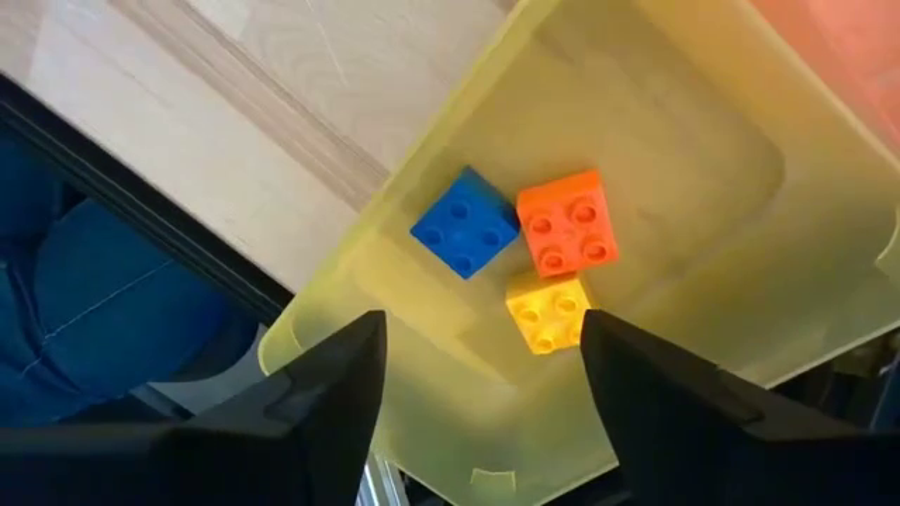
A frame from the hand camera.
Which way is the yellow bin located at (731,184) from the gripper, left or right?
Right

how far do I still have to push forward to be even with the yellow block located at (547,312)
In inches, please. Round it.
3 inches

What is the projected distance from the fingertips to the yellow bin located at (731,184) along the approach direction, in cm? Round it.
7 centimetres

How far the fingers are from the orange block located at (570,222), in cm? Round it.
7 centimetres

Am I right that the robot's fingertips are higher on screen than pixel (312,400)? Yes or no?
Yes

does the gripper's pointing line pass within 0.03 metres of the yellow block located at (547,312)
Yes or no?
No

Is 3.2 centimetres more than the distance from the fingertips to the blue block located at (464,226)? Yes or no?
No

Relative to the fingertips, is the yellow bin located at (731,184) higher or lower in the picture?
Higher

